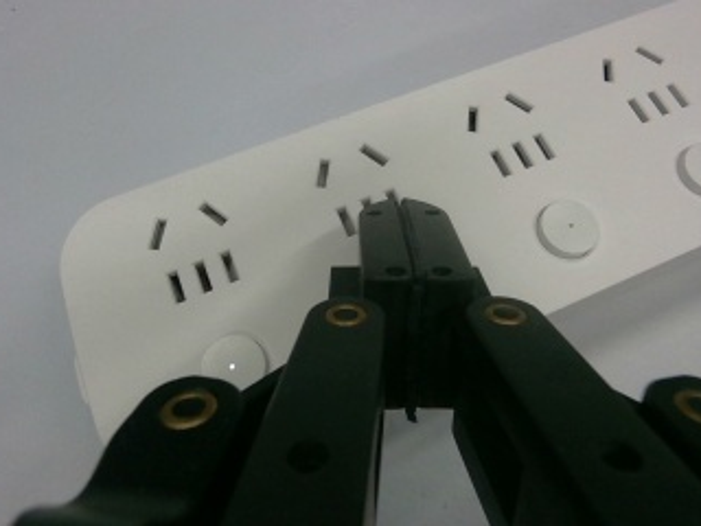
Of pixel [461, 213] and pixel [380, 60], which sits deeper in the scene?
Answer: pixel [380, 60]
Looking at this photo, what's the depth of pixel [688, 349]? (in centimetres) Just the number.
Answer: 13.4
Determine the distance from pixel [677, 88] to pixel [408, 500]. (in centimetres) Just the number.
Answer: 13.4
20 centimeters — is pixel [408, 500] closer than that to the camera? Write 1 for yes and 0 for no.
Answer: 1
Would pixel [42, 478] be more than 20 centimeters from the camera in this shot? Write 1 for yes and 0 for no.
Answer: 0
So which is further, pixel [677, 88] or pixel [529, 325]?
Answer: pixel [677, 88]
Between pixel [461, 213] and pixel [688, 349], what's the distance? (in centimetres) Just the number.
Answer: 8.2
